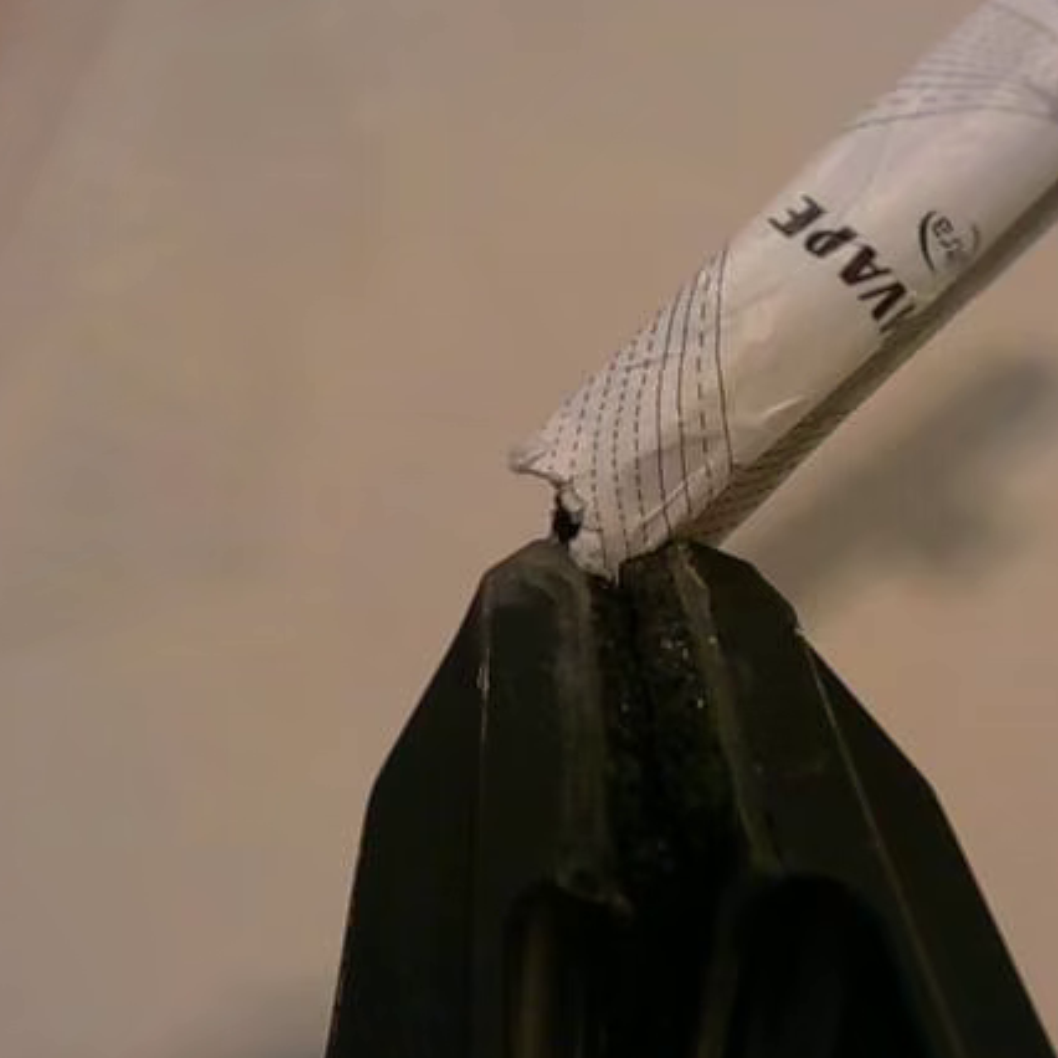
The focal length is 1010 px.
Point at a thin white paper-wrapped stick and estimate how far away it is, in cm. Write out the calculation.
Position in the image: (897, 219)
Edge pixels: (844, 133), (988, 284)
Apparent size = sqrt((988 - 844)**2 + (284 - 133)**2) = 209 px
True size ~ 1.9 cm
Distance = focal length * true size / apparent size = 1010 * 1.9 / 209 = 9.2 cm
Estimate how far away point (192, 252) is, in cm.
28.4
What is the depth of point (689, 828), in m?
0.063
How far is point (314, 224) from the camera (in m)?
0.284
